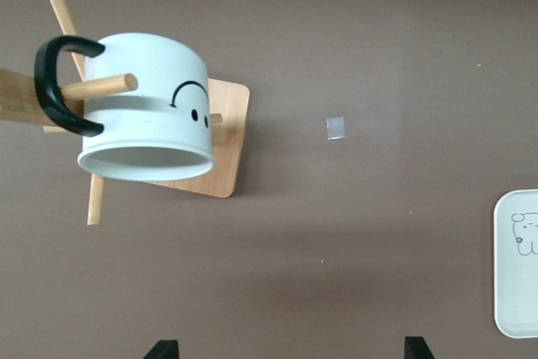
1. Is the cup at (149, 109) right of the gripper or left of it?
Left.
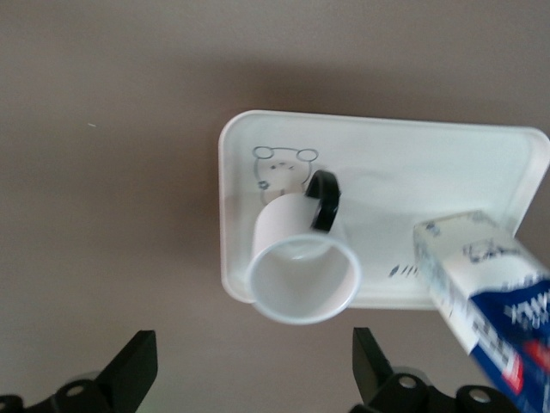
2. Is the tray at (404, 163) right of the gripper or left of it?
Right.
